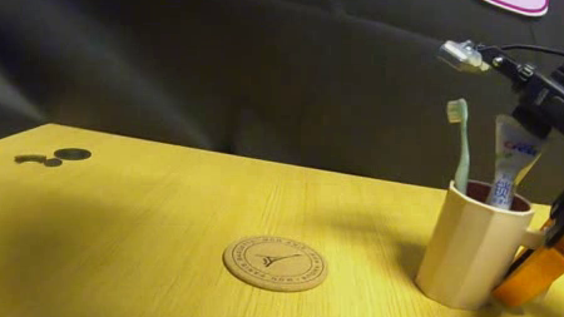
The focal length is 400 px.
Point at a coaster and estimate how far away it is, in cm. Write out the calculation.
Location: (273, 265)
Endpoints: (222, 257), (327, 270)
Span in the image = sqrt((327 - 222)^2 + (270 - 257)^2) = 106 px
Real span: about 9.2 cm
Depth = focal length * real span / span in the image = 400 * 9.2 / 106 = 34.7 cm
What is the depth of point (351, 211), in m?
0.48
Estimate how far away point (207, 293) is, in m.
0.28
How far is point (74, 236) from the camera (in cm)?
32.6
